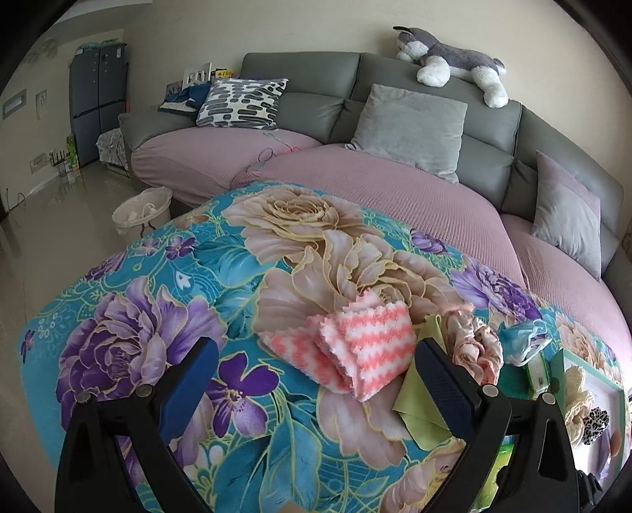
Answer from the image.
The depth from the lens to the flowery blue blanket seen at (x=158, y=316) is two hundred nine millimetres.
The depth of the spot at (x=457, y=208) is five hundred thirteen millimetres.
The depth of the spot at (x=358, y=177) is five hundred fifty-two millimetres.
